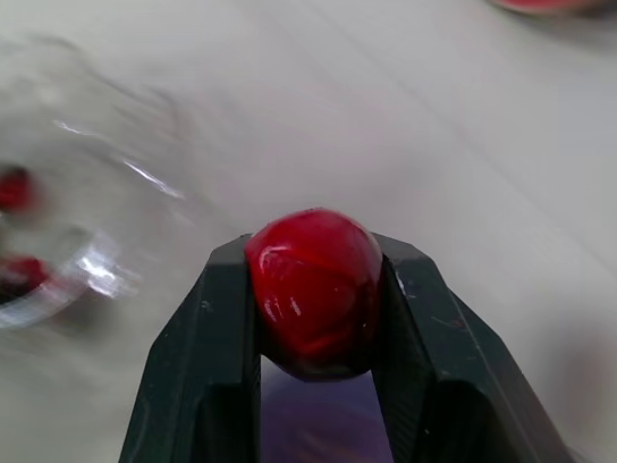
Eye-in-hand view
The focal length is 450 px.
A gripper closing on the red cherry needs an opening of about 2.1 cm.
